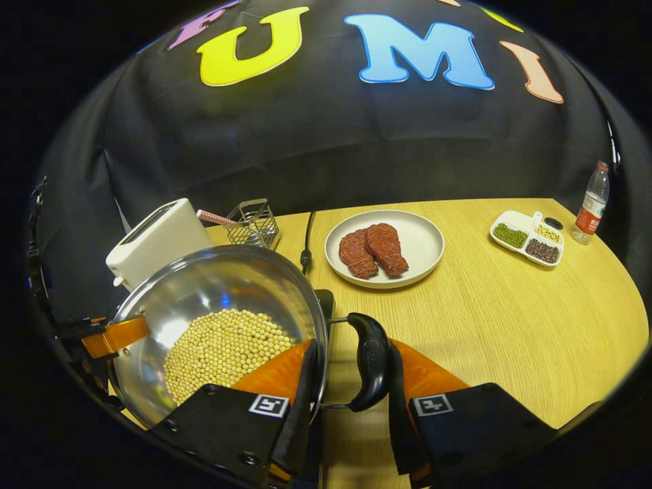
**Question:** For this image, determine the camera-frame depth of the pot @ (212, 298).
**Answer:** 236 millimetres

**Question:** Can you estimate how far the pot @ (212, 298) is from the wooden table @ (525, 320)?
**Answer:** 407 millimetres

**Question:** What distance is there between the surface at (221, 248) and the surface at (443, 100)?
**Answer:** 560 millimetres

